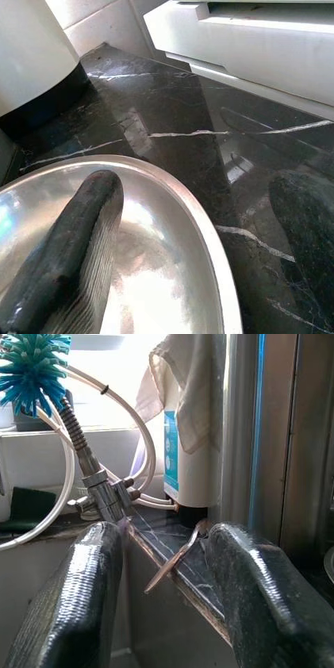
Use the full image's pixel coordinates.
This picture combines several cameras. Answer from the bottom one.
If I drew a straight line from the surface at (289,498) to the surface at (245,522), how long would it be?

4.5 centimetres

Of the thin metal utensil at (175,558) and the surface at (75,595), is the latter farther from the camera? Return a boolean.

false

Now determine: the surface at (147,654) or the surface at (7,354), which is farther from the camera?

the surface at (147,654)

